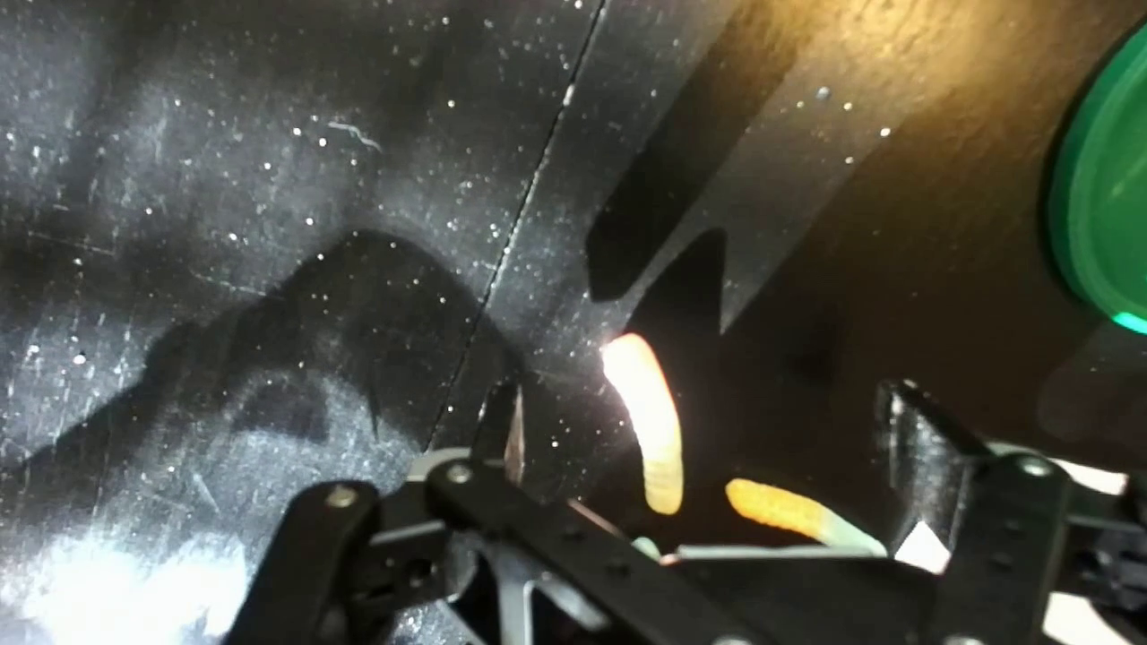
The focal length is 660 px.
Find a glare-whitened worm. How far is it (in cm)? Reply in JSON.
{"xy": [654, 420], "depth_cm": 17.6}
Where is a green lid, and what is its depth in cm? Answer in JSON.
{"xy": [1107, 189], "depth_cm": 15.5}
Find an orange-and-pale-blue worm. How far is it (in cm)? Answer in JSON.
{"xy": [797, 511], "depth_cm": 18.4}
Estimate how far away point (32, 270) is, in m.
0.15
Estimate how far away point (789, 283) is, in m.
0.16
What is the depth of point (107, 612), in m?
0.19
